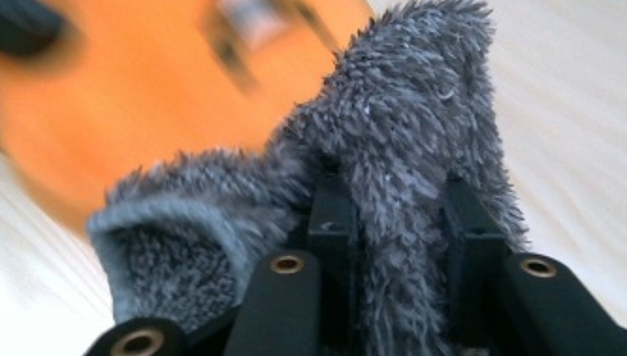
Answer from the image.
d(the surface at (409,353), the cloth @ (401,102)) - 49 mm
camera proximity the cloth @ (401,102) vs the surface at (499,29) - The cloth @ (401,102)
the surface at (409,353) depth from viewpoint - 73 mm
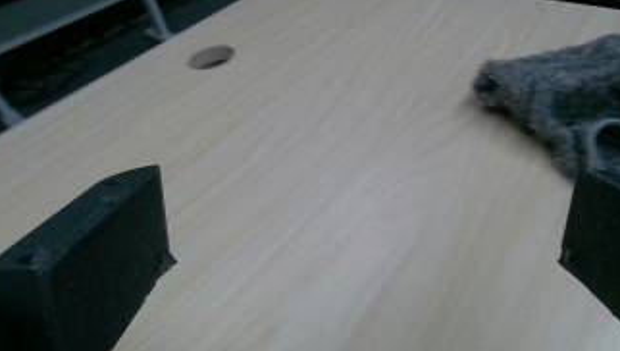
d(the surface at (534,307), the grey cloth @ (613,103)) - 156 mm
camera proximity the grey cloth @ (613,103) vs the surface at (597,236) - The surface at (597,236)
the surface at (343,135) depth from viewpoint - 319 mm
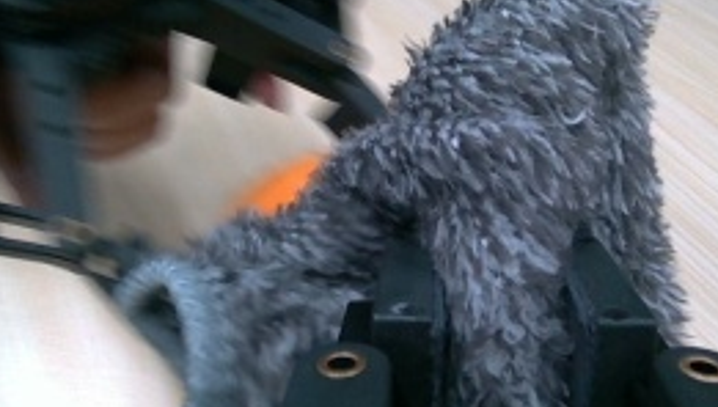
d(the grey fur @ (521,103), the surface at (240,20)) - 101 mm
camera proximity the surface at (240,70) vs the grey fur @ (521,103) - The grey fur @ (521,103)
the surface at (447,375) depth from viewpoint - 80 mm
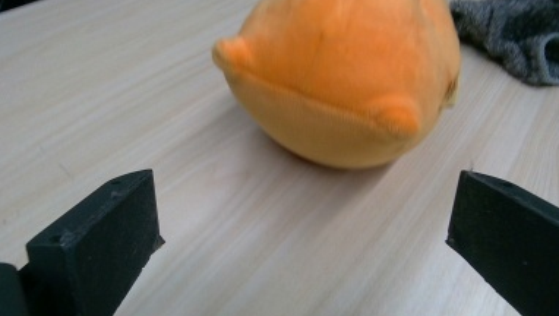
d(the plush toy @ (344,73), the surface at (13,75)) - 300 mm
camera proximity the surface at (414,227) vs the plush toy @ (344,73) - The plush toy @ (344,73)
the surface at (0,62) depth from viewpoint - 290 mm
